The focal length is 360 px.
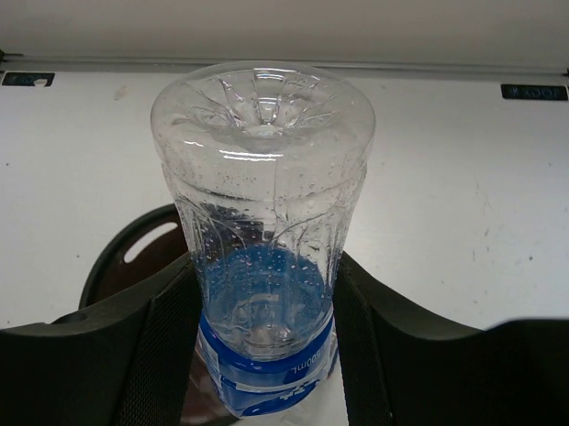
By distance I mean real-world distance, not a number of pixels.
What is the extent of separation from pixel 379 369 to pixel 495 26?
70.6cm

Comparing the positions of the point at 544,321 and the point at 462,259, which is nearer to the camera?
the point at 544,321

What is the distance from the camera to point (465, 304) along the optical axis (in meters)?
0.520

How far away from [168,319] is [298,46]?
666 millimetres

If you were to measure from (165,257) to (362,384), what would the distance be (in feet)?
1.065

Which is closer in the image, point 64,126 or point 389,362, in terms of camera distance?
point 389,362

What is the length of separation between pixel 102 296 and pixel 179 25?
1.724 feet

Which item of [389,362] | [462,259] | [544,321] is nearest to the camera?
[544,321]

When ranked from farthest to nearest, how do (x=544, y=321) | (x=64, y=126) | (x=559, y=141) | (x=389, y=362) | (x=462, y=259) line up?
(x=64, y=126) → (x=559, y=141) → (x=462, y=259) → (x=389, y=362) → (x=544, y=321)

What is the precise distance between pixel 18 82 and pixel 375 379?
0.912 meters

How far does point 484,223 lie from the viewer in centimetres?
56.0

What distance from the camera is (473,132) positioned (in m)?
0.617

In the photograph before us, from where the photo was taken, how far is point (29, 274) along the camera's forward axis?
583 millimetres

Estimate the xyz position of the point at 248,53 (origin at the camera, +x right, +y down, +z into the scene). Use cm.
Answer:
(-7.0, -30.9, 69.6)

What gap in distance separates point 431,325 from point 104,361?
63 millimetres

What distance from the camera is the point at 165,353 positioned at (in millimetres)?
98

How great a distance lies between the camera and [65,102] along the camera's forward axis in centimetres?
70.0

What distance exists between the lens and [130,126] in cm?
66.8

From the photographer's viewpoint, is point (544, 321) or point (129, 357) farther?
point (129, 357)

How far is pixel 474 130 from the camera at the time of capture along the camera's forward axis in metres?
0.618

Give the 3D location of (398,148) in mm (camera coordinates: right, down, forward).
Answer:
(195, -110, 615)

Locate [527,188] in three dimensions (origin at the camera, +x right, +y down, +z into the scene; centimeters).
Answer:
(39.2, -4.0, 57.5)

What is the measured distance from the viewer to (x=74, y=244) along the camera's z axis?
0.595 metres
